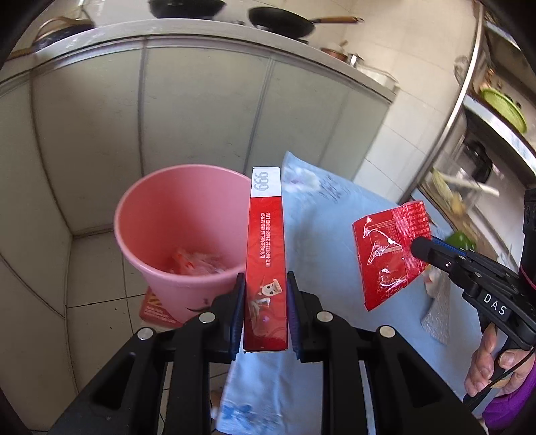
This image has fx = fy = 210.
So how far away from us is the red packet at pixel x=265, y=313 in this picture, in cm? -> Estimated at 10.4 centimeters.
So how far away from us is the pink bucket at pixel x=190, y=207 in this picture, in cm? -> Estimated at 36.8 centimeters.
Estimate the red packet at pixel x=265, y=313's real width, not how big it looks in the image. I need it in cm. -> Something like 2.2 centimeters.
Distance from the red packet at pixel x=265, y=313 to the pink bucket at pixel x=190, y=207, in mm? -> That's roughly 311 millimeters.
